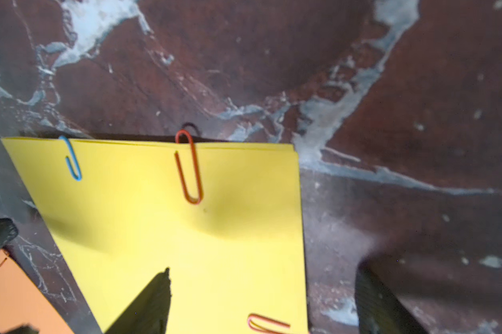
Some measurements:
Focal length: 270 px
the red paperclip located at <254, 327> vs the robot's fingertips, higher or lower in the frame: lower
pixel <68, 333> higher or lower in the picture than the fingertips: lower
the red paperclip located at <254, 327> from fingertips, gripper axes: left by 0.4 centimeters, down by 4.6 centimeters, forward by 1.3 centimeters
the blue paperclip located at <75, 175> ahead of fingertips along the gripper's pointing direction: 4.4 centimeters
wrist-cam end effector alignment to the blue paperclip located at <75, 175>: left by 9.1 centimeters, up by 1.3 centimeters
